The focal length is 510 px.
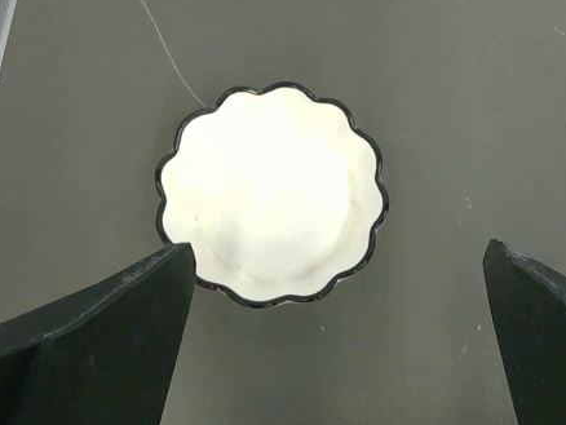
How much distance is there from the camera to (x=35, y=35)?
387mm

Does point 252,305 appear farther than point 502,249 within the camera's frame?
Yes

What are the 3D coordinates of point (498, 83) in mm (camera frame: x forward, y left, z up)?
(368, -165, 99)

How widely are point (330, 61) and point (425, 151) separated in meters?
0.099

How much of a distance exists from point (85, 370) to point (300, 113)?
0.256 m

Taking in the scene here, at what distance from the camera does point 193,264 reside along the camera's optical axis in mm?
159

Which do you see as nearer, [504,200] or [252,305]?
[252,305]

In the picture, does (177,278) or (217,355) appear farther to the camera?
(217,355)

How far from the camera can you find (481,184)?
35.1cm

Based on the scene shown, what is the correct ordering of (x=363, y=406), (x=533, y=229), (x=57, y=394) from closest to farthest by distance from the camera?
1. (x=57, y=394)
2. (x=363, y=406)
3. (x=533, y=229)

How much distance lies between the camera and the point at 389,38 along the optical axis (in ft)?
1.241

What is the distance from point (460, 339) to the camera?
0.328 m

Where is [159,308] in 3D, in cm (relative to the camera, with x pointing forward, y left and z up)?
(12.8, 3.0, -2.3)

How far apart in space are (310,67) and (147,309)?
0.289 m

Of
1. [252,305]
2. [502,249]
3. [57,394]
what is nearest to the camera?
[57,394]

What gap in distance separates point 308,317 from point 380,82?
17.9 cm

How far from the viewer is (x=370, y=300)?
1.102 feet

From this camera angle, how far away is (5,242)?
1.156 ft

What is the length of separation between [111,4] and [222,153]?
0.163 m

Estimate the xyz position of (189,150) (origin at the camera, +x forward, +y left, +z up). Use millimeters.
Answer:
(321, 58, 39)

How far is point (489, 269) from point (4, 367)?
0.119 meters

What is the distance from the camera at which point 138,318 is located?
11.7 cm

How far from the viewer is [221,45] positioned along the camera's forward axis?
38.0 centimetres
